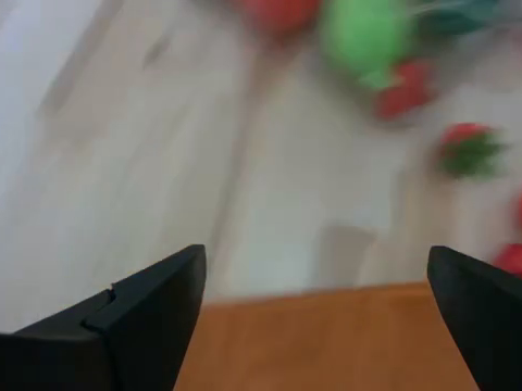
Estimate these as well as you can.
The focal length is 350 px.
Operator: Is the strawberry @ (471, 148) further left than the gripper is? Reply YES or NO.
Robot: NO
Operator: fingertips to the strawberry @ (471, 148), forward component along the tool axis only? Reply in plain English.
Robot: Depth-wise, along the approach, the strawberry @ (471, 148) lies in front of the fingers by 11.9 cm.
